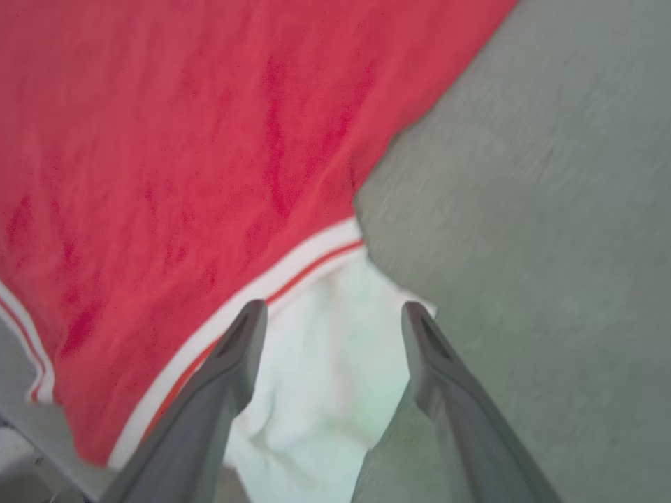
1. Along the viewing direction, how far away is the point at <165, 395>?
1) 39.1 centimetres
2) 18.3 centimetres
2) 18.3 centimetres
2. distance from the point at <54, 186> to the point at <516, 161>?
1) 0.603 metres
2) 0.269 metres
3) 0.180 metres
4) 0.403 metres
2) 0.269 metres
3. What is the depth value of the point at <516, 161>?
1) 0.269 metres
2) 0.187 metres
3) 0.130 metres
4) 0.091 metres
2) 0.187 metres
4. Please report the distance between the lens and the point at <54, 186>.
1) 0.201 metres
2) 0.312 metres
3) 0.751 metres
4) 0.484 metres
1) 0.201 metres
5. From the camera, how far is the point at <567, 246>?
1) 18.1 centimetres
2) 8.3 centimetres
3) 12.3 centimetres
1) 18.1 centimetres
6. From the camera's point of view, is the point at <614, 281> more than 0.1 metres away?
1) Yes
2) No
1) Yes
